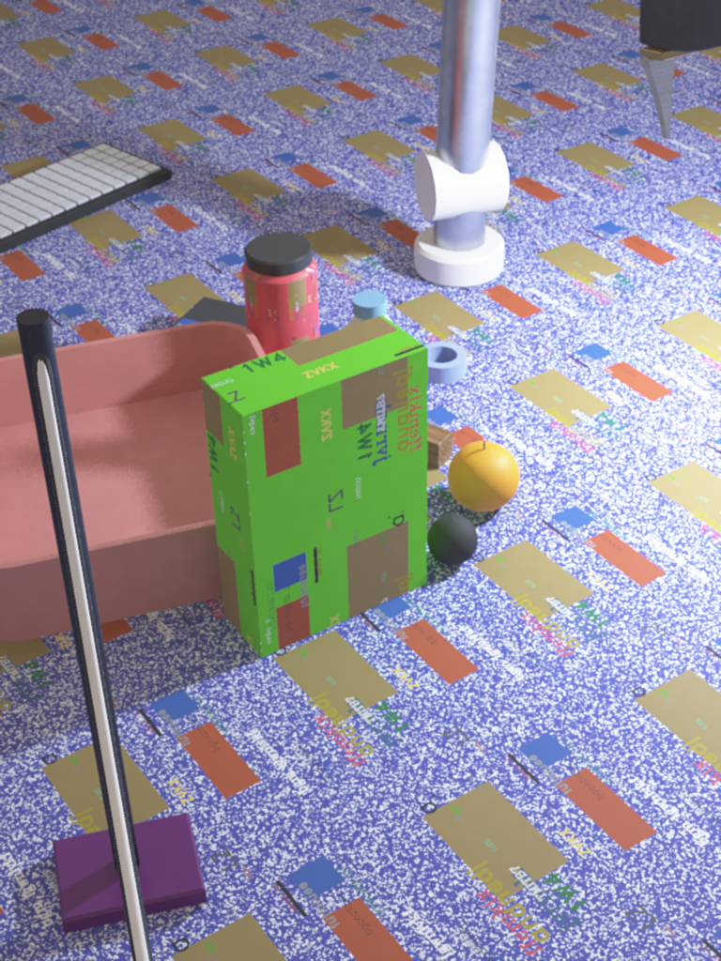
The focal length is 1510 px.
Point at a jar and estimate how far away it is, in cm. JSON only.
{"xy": [281, 290], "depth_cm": 140.3}
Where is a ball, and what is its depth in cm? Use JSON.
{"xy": [452, 540], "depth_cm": 124.0}
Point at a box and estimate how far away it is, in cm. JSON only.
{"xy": [319, 480], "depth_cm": 111.9}
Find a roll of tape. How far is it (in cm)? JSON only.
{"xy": [451, 364], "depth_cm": 148.8}
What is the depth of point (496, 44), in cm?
150.7
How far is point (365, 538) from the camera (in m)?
1.179
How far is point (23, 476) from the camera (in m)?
1.379
